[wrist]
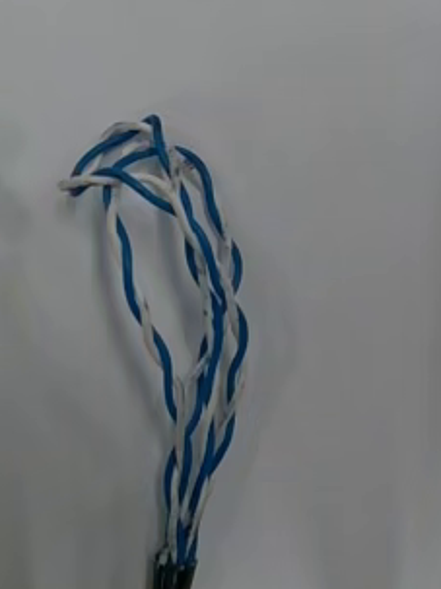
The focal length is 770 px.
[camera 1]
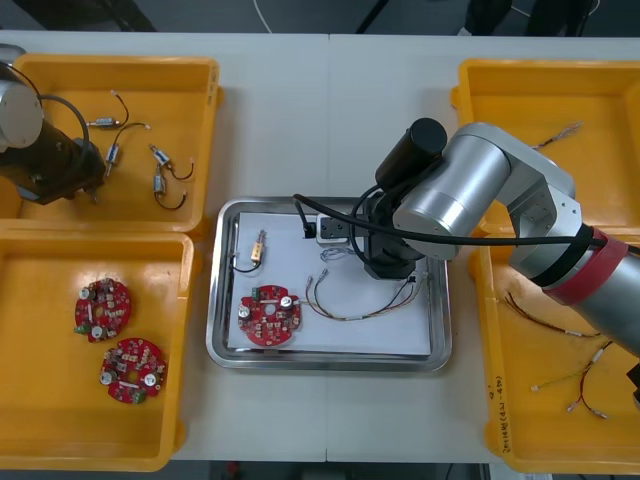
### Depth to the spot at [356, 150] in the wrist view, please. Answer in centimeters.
roughly 10.8 centimeters

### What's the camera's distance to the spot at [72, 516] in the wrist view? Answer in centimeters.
roughly 11.2 centimeters

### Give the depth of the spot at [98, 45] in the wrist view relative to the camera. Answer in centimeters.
roughly 10.3 centimeters

